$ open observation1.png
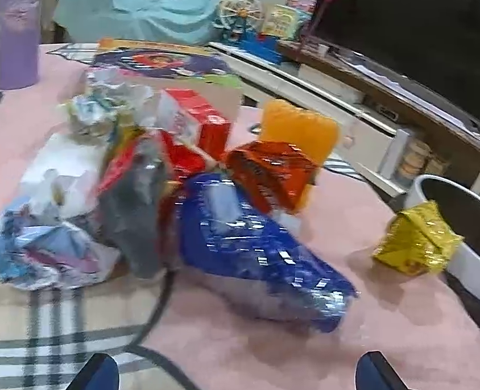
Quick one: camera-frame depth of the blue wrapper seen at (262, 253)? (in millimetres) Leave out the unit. 165
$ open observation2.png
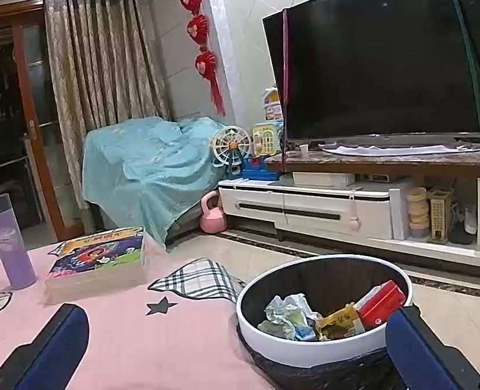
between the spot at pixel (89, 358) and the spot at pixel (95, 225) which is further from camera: spot at pixel (95, 225)
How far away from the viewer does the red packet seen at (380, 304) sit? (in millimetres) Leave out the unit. 332
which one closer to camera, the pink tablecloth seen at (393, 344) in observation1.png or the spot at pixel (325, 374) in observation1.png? spot at pixel (325, 374) in observation1.png
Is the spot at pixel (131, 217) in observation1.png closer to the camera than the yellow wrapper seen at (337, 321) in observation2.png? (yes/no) yes
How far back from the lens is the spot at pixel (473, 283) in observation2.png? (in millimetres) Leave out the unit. 1063
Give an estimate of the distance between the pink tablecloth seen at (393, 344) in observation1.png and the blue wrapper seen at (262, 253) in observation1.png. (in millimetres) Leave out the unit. 105
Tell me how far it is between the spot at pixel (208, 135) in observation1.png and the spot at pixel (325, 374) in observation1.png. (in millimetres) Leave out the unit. 193
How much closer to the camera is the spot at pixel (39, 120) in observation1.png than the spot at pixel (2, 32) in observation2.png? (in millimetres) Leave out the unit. 2220
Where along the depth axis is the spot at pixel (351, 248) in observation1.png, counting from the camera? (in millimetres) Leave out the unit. 257
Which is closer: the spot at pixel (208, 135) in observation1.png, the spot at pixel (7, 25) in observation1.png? spot at pixel (208, 135) in observation1.png
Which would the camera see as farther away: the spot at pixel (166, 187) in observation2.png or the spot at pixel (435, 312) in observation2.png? spot at pixel (166, 187) in observation2.png
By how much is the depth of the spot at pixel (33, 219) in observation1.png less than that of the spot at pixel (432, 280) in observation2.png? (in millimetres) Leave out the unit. 1025
